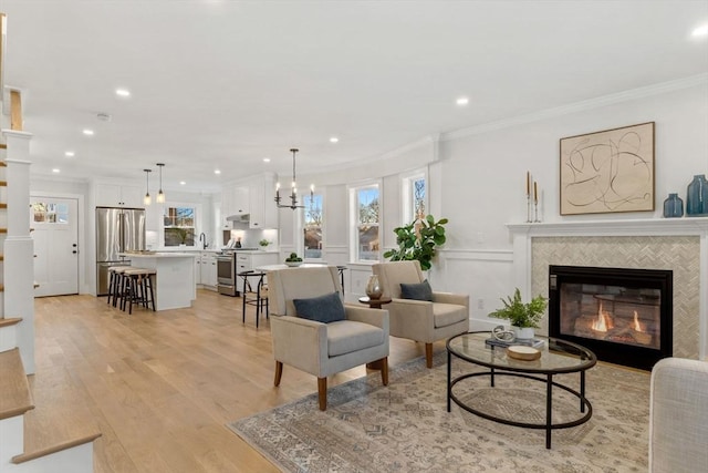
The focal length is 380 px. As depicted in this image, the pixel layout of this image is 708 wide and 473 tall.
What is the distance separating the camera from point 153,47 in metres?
2.80

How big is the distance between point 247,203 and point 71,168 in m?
3.29

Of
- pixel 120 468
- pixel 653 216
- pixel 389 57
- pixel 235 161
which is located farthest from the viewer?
pixel 235 161

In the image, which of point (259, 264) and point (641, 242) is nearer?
point (641, 242)

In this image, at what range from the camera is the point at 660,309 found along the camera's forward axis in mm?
3490

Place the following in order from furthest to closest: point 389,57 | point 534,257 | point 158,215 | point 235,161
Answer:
point 158,215
point 235,161
point 534,257
point 389,57

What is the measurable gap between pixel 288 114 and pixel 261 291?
259 centimetres

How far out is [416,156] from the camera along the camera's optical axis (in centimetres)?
555

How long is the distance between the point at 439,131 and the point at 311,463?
418cm

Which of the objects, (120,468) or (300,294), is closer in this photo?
(120,468)

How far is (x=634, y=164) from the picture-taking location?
363cm

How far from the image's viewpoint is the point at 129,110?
4.14 meters

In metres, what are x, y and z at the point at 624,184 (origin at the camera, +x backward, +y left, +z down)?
(-3.68, -2.59, -0.50)

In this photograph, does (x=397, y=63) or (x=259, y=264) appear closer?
(x=397, y=63)

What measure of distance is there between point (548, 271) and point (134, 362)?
433cm

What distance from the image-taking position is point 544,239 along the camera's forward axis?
4215 mm

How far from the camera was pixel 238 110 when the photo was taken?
164 inches

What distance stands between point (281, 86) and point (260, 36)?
875 millimetres

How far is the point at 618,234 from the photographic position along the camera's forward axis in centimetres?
369

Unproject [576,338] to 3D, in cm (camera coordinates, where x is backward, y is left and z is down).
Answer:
(-403, -234, 107)

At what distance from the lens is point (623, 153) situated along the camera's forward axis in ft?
12.1

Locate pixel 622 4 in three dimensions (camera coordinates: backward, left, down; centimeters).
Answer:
(-233, -162, -140)

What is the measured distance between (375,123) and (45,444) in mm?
4097
